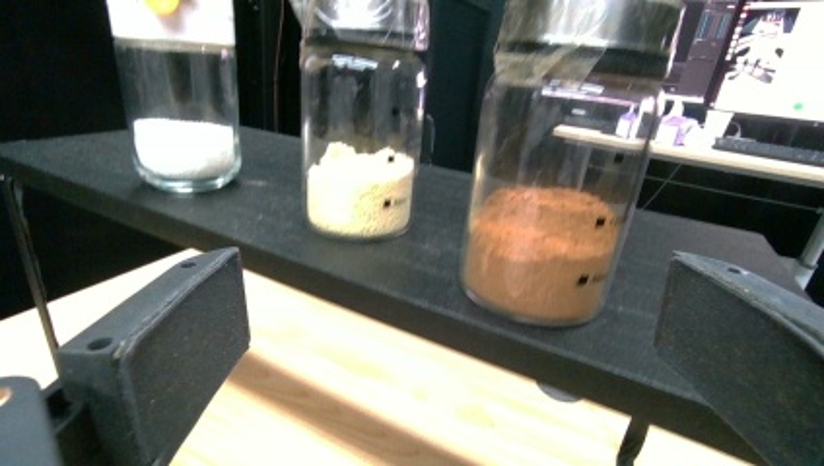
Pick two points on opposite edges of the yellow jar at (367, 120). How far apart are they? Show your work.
Physical size ≈ 5.6 cm
Edge pixels: (302, 120), (422, 120)
Apparent size = 422 - 302 = 120 px
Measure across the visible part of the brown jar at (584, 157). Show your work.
Physical size ≈ 5.5 cm
Edge pixels: (478, 134), (643, 170)
Apparent size = sqrt((643 - 478)^2 + (170 - 134)^2) = 169 px
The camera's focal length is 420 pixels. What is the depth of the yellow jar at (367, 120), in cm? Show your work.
Depth = focal length * physical size / apparent size = 420 * 5.6 / 120 = 19.6 cm
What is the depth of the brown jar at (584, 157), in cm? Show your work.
Depth = focal length * physical size / apparent size = 420 * 5.5 / 169 = 13.7 cm
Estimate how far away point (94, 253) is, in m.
1.15
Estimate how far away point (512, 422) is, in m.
0.39
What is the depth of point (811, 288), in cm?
145.0
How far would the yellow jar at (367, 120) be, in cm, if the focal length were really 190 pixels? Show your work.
Depth = focal length * physical size / apparent size = 190 * 5.6 / 120 = 8.9 cm
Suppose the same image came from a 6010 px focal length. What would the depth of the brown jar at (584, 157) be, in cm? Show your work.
Depth = focal length * physical size / apparent size = 6010 * 5.5 / 169 = 195.6 cm
